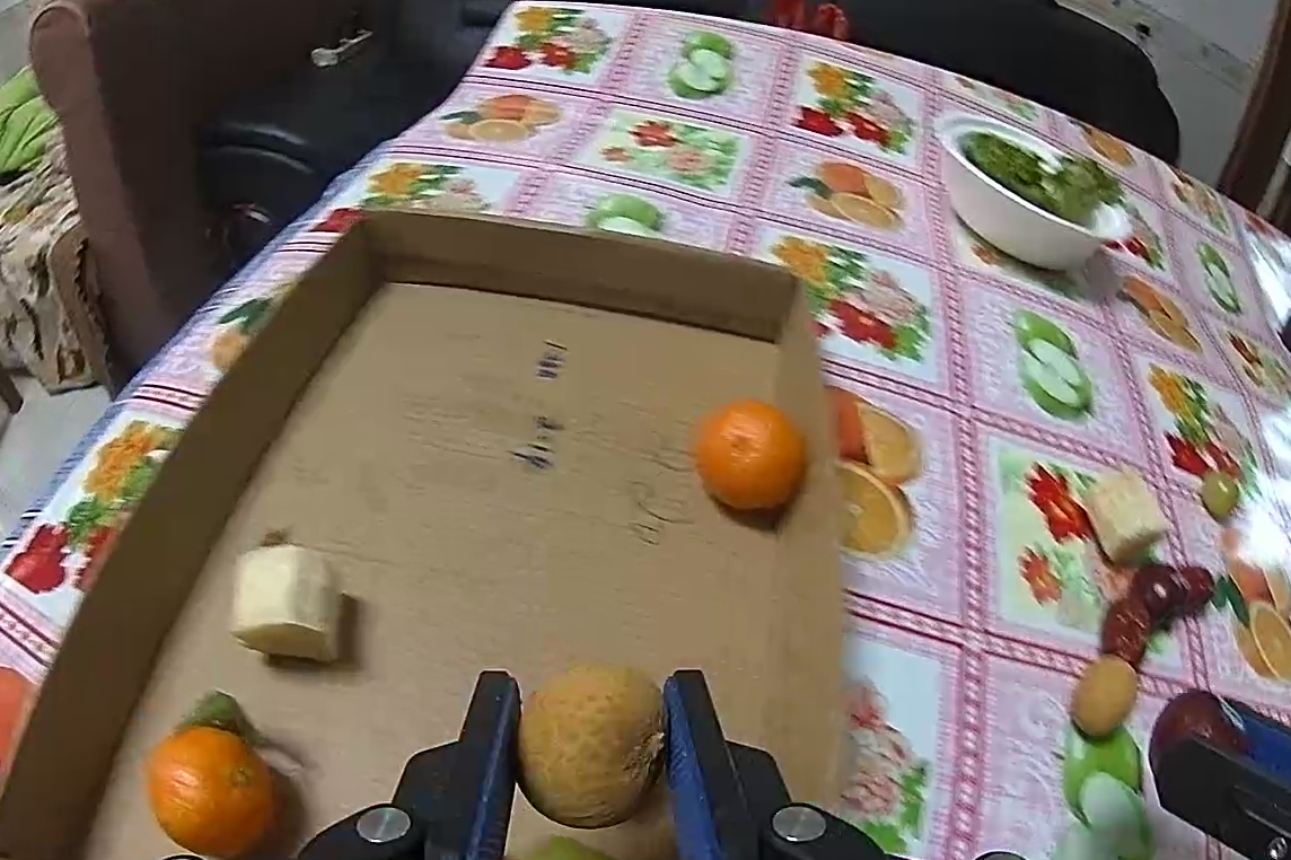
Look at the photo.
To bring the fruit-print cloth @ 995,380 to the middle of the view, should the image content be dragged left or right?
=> Left
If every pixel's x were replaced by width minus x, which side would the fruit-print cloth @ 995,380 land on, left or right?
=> Left
